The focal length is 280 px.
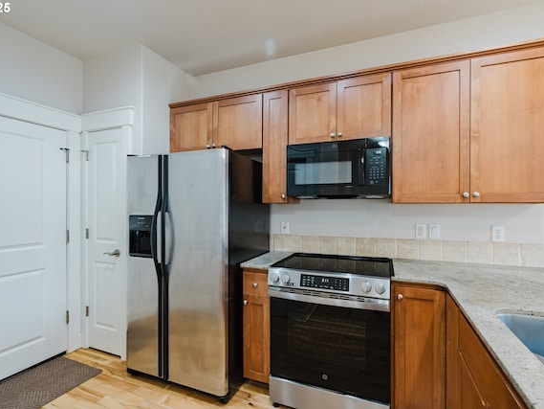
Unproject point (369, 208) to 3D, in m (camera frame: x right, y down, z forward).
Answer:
(0.82, 0.03, 2.39)

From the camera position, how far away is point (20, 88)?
2321mm

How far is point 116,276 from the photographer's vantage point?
8.38ft

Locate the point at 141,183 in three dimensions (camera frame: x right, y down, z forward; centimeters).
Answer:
(-100, -16, 216)

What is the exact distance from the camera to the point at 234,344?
81.1 inches

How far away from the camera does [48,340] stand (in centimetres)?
246

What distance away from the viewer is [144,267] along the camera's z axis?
2154mm

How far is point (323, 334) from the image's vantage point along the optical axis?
1.82m

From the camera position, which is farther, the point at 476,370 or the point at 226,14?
the point at 226,14

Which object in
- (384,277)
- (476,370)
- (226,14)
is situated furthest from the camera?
(226,14)

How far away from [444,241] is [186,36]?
2.64m

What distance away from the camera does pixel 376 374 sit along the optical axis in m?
1.70

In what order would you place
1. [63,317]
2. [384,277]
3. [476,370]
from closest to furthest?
[476,370] < [384,277] < [63,317]

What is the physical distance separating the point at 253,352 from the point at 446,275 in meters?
1.40

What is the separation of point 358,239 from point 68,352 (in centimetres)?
279

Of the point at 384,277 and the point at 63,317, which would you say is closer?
the point at 384,277

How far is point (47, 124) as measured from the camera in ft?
7.95

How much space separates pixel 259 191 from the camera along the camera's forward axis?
2.42 metres

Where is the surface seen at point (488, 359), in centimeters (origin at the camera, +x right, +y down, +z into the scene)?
(76, 54, 100)

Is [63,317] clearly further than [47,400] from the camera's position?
Yes

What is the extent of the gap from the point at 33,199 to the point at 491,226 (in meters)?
3.59

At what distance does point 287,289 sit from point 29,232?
218cm

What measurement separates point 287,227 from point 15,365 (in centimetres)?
244
